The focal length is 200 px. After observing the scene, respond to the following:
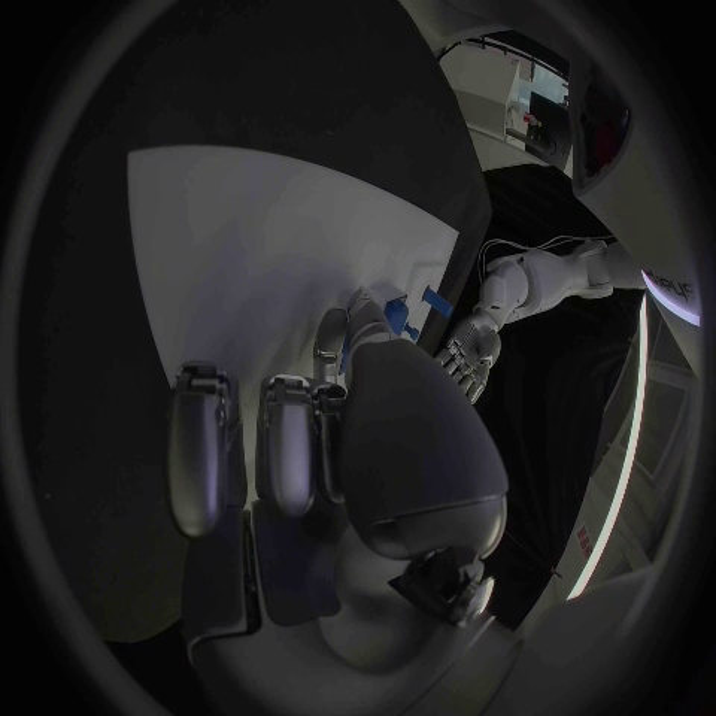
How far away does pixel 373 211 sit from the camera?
126 millimetres

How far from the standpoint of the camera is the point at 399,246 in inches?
6.83

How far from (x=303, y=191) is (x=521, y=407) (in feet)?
3.364

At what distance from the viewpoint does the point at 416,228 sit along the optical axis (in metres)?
0.182

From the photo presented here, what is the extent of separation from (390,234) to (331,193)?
7.3 centimetres

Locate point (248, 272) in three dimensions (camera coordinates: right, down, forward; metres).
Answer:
(-0.049, -0.032, 0.083)

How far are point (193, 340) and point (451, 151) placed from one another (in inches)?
10.45

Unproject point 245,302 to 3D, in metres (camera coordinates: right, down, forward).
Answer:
(-0.053, -0.022, 0.089)

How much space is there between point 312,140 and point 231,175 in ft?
0.131

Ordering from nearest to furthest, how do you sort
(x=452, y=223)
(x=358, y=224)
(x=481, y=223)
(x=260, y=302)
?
(x=260, y=302)
(x=358, y=224)
(x=452, y=223)
(x=481, y=223)

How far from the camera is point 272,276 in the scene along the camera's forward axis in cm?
9.5

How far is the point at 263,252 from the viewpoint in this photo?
8.5 cm

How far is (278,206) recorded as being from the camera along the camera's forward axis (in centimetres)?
7.9

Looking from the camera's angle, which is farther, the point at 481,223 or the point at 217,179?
the point at 481,223

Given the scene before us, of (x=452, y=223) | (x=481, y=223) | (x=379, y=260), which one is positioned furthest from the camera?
(x=481, y=223)

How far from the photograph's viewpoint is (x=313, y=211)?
0.094 metres

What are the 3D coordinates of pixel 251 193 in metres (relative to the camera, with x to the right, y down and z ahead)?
(-0.042, -0.054, 0.066)

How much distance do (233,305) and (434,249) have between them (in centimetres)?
25.0

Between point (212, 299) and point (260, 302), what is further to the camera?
point (260, 302)

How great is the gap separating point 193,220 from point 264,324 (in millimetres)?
58

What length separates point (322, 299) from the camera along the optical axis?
0.133 m

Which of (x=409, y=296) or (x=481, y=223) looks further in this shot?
(x=481, y=223)

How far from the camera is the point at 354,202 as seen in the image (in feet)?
0.362
